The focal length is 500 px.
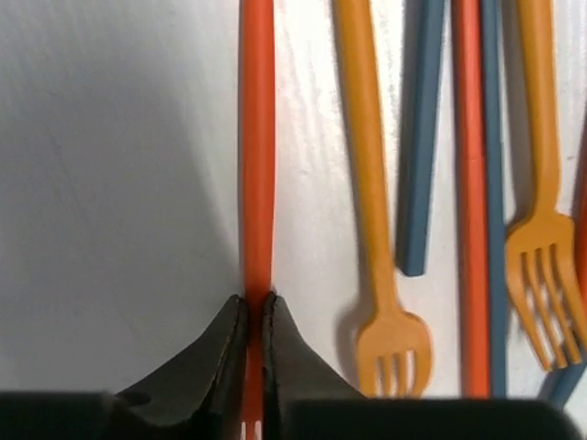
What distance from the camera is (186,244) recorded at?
13.9cm

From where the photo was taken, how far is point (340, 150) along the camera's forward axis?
0.448 ft

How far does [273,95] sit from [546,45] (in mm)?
70

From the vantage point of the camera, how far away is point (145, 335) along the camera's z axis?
0.479 feet

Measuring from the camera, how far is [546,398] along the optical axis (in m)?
0.18

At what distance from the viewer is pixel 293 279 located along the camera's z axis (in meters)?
0.15

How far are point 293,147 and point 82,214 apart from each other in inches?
2.31

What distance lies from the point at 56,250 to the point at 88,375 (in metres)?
0.04

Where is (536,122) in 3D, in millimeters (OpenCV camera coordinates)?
(65, -26, 137)

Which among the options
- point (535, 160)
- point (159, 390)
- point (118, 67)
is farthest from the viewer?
point (535, 160)

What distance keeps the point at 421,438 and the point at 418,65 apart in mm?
116

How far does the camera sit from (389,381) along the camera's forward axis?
15.2 centimetres

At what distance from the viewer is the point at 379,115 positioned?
0.13 metres

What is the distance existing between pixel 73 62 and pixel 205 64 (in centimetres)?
3.1

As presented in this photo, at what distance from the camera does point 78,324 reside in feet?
0.46

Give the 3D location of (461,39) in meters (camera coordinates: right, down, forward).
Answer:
(0.043, -0.046, 0.131)

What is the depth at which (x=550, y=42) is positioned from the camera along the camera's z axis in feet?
0.43

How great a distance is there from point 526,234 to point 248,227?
0.08 meters

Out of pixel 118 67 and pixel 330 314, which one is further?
pixel 330 314

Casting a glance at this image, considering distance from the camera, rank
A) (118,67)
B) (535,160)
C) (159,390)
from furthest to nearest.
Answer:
(535,160)
(118,67)
(159,390)

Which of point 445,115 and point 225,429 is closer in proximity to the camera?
point 225,429

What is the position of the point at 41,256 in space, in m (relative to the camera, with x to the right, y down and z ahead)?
(-0.069, 0.010, 0.133)
